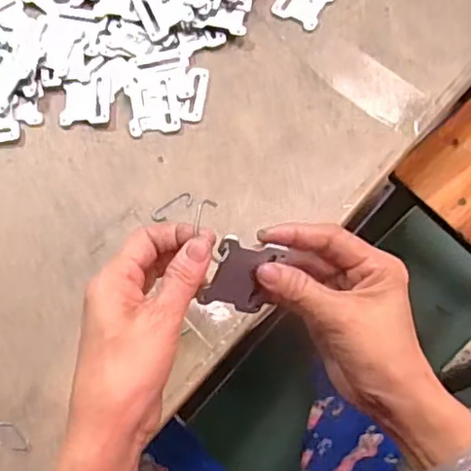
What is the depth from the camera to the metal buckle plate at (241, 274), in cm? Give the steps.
Edge pixels: (270, 244), (243, 313)
True size across the view ~ 4.5 cm
Size in the image = sqrt((270 - 243)**2 + (313 - 244)**2) = 74 px
Focal length ~ 590 px
Depth = focal length * true size / size in the image = 590 * 4.5 / 74 = 35.9 cm
